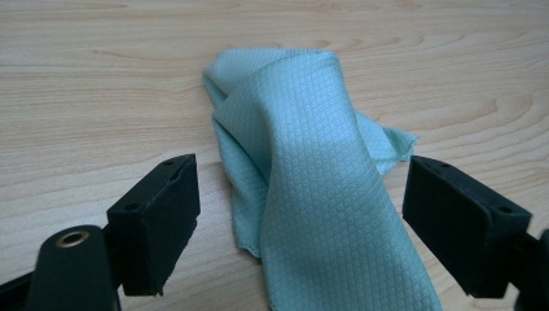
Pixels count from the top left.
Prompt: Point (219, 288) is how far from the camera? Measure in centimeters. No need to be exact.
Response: 13 cm

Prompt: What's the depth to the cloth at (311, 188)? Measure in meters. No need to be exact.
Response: 0.12 m

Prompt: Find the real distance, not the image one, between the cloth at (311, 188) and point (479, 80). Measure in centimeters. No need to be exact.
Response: 25 cm

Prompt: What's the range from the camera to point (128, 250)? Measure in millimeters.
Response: 65 mm

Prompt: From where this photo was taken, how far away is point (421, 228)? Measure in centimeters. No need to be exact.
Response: 9 cm

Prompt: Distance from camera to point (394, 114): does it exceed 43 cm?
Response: No

